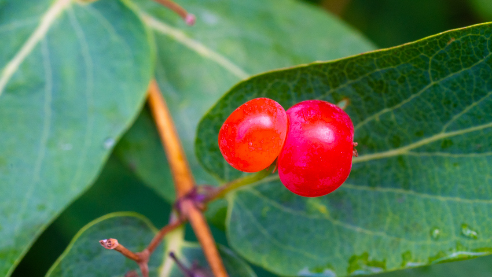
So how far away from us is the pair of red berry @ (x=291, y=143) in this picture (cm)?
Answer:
around 5.9 cm
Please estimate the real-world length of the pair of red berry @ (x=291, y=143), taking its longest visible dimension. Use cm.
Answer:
around 1.1 cm
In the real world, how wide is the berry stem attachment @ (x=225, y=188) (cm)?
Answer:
around 0.1 cm
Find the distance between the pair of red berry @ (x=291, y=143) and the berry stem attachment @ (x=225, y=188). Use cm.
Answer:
around 1.5 cm
